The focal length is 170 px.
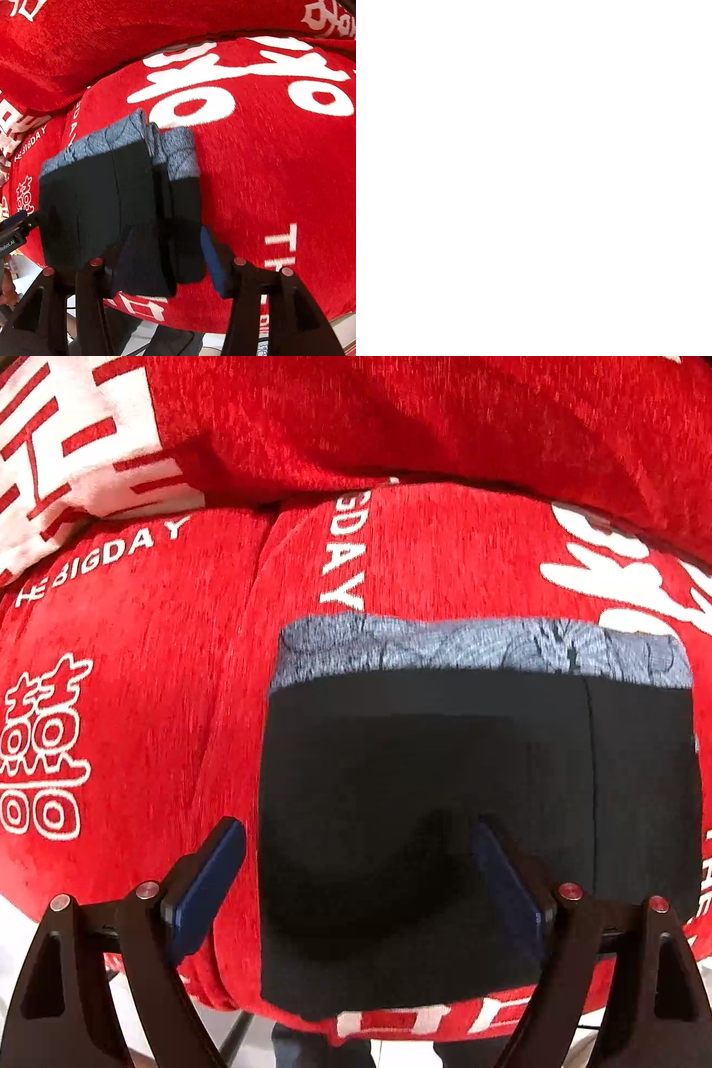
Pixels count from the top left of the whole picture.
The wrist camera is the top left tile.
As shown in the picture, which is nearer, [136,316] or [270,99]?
[270,99]

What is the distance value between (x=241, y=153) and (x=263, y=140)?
0.031 metres

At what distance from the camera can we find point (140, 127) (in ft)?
0.509

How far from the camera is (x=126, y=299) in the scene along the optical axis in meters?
0.230

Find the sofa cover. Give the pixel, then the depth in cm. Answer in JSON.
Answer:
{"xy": [281, 178], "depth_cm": 16.3}

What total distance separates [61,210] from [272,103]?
319 millimetres

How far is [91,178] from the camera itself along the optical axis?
0.580ft

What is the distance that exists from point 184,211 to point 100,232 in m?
0.096

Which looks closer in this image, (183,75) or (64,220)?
(64,220)

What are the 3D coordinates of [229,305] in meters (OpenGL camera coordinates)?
(0.072, -0.167, -0.168)

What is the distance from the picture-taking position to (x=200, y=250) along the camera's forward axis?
15.2cm

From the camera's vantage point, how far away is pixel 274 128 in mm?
171

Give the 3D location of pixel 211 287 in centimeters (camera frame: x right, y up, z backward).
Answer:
(4.5, -13.8, -17.8)

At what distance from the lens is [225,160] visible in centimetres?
18.8

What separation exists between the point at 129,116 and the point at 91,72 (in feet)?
0.729

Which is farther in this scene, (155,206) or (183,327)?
(183,327)

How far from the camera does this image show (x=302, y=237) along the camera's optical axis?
14.5 centimetres

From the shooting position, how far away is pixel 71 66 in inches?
8.69
